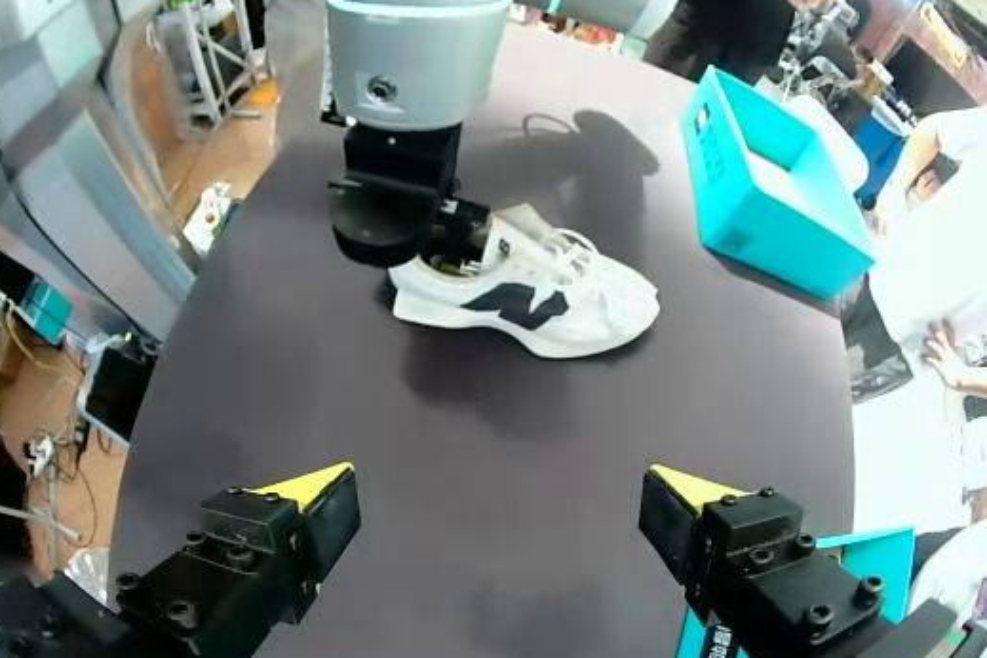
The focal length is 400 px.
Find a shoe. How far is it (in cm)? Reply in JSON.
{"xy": [541, 286], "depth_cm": 35.5}
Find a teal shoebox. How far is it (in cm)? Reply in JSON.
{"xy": [776, 210], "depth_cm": 42.7}
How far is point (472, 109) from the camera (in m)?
0.20
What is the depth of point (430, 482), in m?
0.35
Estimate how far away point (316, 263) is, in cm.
42.4
